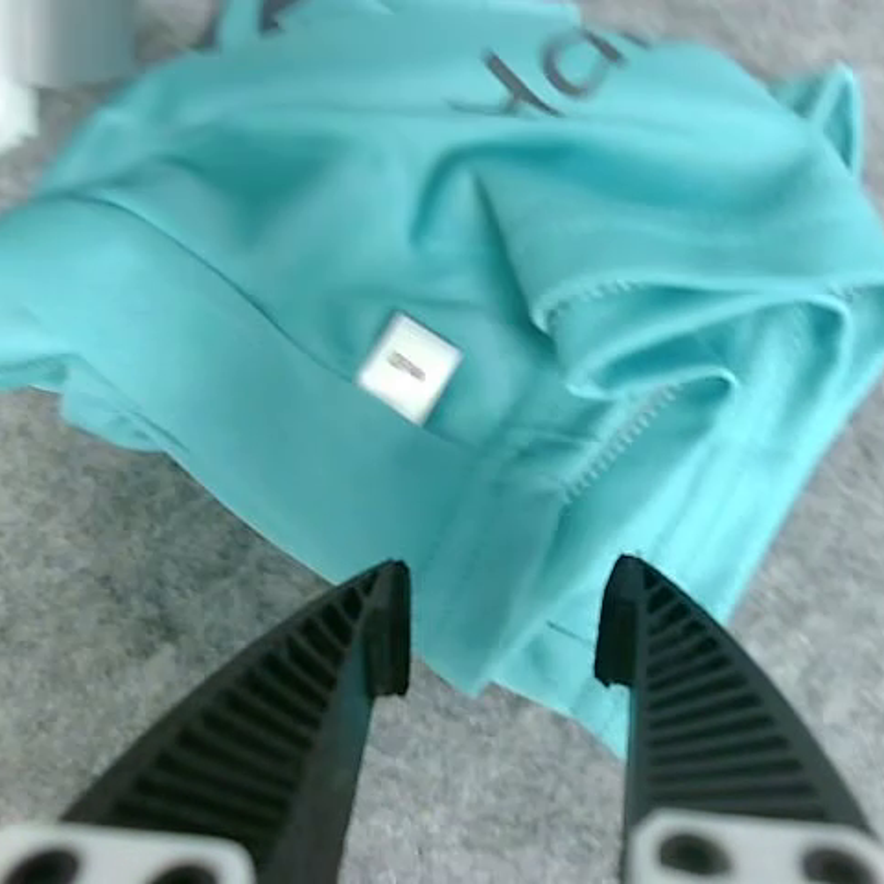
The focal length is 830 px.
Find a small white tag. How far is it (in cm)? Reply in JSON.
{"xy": [409, 365], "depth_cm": 15.5}
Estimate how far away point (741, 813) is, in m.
0.081
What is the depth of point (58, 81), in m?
0.124
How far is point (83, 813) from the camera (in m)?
0.076
